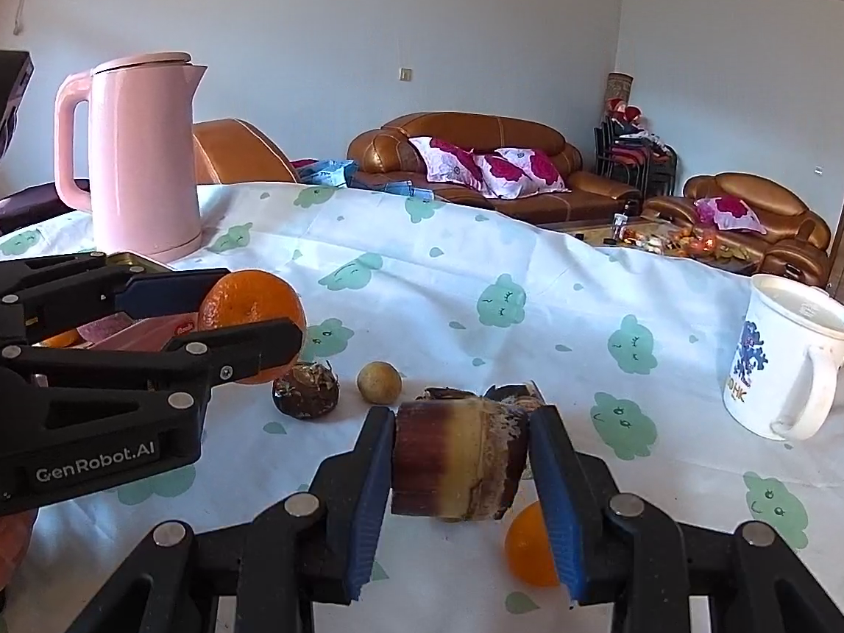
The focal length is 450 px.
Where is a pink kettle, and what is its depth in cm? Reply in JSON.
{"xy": [141, 198], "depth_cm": 37.9}
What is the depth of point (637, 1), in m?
3.663
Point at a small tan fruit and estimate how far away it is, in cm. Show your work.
Location: (378, 380)
Edge pixels: (357, 383), (402, 383)
Apparent size = 402 - 357 = 45 px
Physical size: about 2.7 cm
Distance from the camera = focal length * physical size / apparent size = 450 * 2.7 / 45 = 27.0 cm
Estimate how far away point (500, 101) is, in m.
3.357
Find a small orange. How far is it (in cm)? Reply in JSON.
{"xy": [529, 553], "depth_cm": 15.6}
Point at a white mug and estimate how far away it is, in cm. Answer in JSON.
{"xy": [795, 344], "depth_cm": 23.0}
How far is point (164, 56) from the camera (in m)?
0.337
